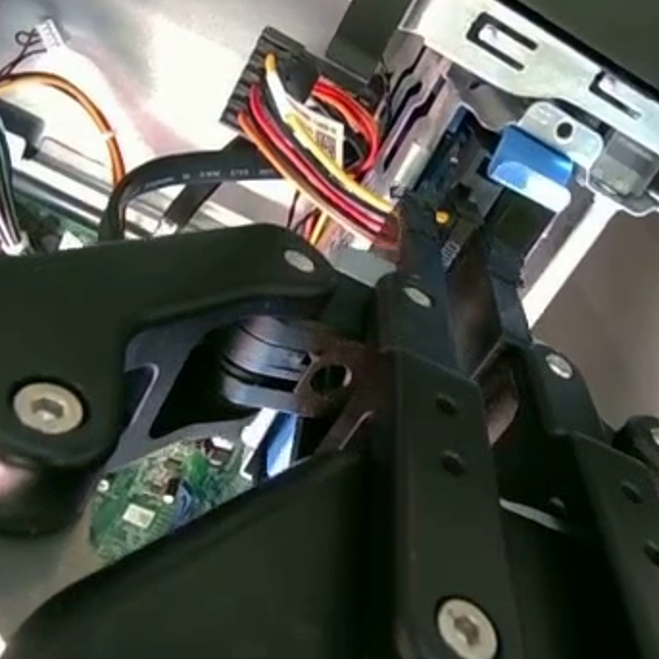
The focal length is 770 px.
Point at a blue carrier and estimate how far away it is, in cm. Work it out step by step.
Location: (531, 166)
Edge pixels: (496, 148), (568, 186)
Apparent size = sqrt((568 - 496)^2 + (186 - 148)^2) = 81 px
Real size ≈ 1.6 cm
Depth = focal length * real size / apparent size = 770 * 1.6 / 81 = 15.2 cm
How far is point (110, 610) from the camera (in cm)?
6.0
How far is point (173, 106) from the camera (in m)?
0.298
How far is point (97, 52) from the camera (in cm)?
28.8
